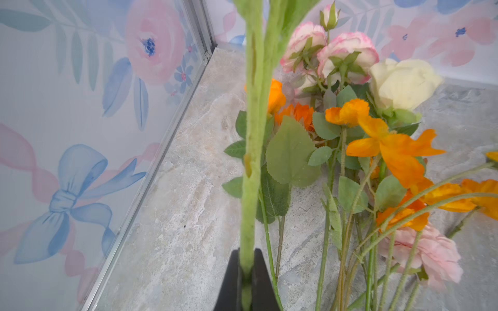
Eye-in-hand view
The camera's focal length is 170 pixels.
> Would you mind estimating how wide the broad leaf at (291, 148) is?
7.4 cm
> Tell me the distance between the camera and the broad leaf at (291, 148).
22.1 cm
> I want to know how far the broad leaf at (291, 148) is from the thin green stem at (419, 233).
16.1 cm
> Guess how far the thin green stem at (419, 233) is from the lens.
18.8 cm
